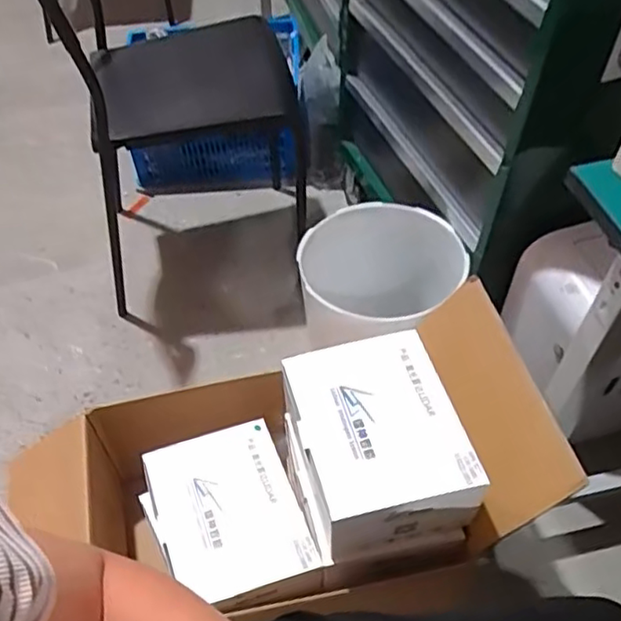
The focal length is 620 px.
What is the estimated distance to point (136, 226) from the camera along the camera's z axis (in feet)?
5.642

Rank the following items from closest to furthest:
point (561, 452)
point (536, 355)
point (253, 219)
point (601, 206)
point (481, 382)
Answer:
1. point (601, 206)
2. point (561, 452)
3. point (481, 382)
4. point (536, 355)
5. point (253, 219)

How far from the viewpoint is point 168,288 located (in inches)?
62.70

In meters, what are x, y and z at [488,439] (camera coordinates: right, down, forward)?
(0.234, 0.174, 0.833)

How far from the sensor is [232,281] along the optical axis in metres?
1.576

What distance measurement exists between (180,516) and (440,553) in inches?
14.86

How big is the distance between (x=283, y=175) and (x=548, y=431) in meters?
1.162

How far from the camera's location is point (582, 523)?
1.123m

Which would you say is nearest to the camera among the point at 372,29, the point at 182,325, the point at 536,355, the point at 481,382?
the point at 481,382

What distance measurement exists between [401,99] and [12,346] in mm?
1033

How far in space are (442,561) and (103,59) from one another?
1.156 m

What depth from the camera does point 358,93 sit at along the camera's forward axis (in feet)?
4.746

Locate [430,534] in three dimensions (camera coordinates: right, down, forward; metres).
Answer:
(0.165, 0.311, 0.841)

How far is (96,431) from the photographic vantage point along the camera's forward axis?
3.461 feet

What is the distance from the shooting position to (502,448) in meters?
0.815

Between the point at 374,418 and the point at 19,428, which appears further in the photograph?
the point at 19,428

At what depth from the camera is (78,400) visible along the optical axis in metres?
1.378

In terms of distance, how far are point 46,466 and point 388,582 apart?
62.8cm

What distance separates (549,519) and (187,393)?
2.271 feet

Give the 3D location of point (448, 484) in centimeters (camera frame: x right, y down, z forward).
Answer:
(16.9, 21.7, 76.3)

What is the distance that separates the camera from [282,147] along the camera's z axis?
1699 mm

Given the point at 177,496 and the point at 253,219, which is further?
the point at 253,219

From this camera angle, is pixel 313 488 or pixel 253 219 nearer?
pixel 313 488
